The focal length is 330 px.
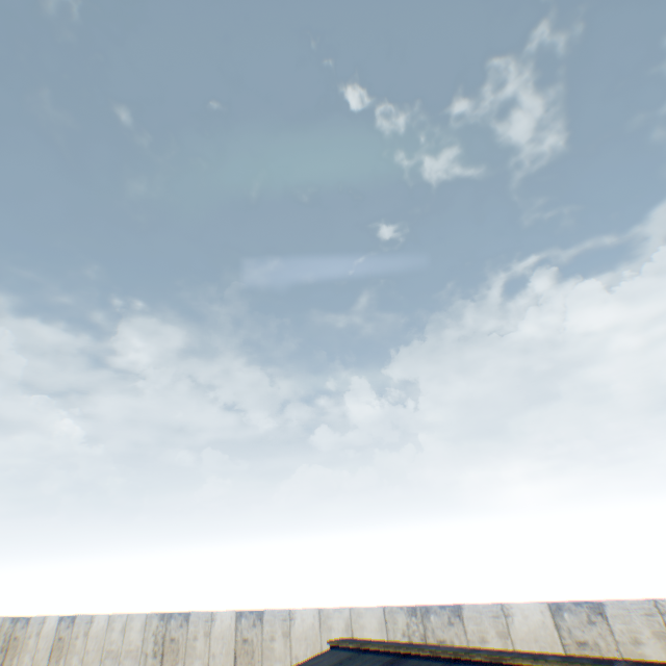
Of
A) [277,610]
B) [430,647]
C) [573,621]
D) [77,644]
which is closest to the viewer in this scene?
[430,647]

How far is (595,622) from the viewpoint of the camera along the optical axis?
8859 mm

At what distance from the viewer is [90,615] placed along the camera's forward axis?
52.3 feet

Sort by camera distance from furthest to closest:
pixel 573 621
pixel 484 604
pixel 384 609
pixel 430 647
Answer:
1. pixel 384 609
2. pixel 484 604
3. pixel 573 621
4. pixel 430 647

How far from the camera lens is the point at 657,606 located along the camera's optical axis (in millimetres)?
8531

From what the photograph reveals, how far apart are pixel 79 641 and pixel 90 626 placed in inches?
28.7

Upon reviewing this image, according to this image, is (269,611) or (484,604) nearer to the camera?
(484,604)

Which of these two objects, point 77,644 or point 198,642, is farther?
point 77,644

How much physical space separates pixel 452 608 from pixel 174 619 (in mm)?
11571

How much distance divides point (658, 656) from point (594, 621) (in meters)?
1.25

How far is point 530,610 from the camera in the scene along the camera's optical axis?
31.2 feet

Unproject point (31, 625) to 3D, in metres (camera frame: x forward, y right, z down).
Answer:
(17.22, -15.58, 15.15)

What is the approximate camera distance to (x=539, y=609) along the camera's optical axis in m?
9.43

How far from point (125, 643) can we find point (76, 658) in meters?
3.11

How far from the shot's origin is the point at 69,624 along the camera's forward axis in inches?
639

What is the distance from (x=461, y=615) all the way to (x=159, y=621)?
12.6m

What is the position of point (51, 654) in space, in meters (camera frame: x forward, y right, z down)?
(15.94, -13.47, 15.36)

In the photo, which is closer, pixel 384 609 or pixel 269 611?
pixel 384 609

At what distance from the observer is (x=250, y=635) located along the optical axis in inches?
490

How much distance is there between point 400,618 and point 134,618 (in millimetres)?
12261

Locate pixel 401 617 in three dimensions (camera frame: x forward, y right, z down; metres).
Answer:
(10.71, 2.19, 9.15)

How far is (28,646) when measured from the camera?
54.9ft

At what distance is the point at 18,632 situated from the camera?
57.2 ft
